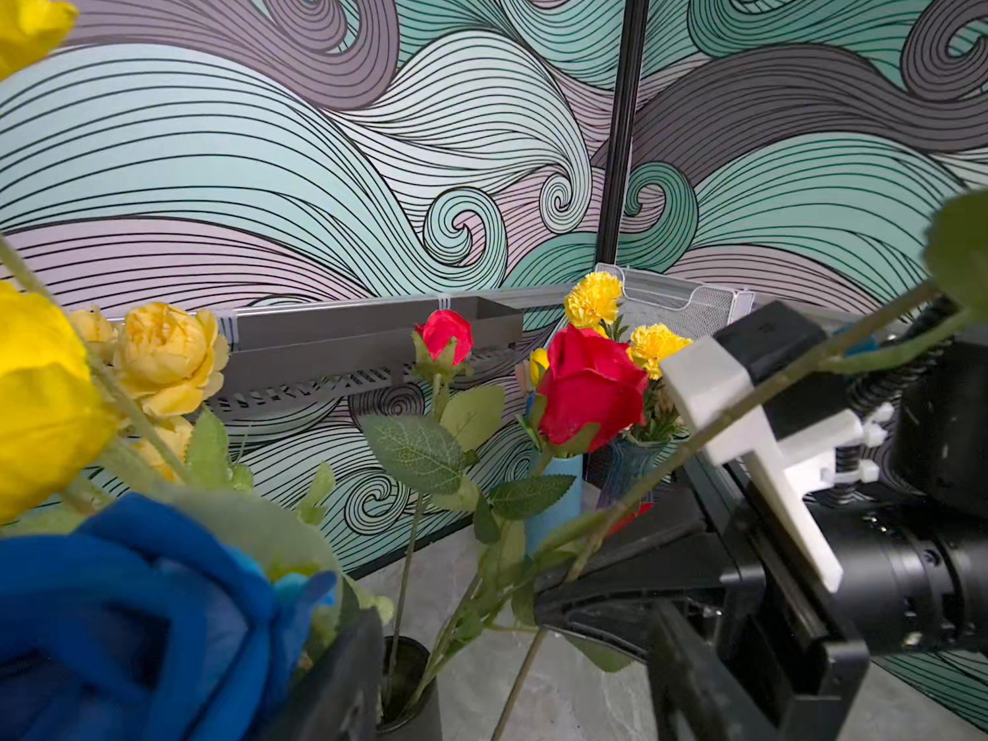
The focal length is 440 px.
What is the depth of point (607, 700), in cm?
52.0
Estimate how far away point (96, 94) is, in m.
0.391
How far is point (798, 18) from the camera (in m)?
0.606
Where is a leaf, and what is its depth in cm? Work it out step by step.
Location: (414, 448)
Edges: (373, 452), (461, 456)
Span in the image = √((461 − 373)² + (456 − 452)²) = 88 px
Actual span ≈ 4.4 cm
Distance from the camera = focal length × actual span / span in the image = 440 × 4.4 / 88 = 22.0 cm
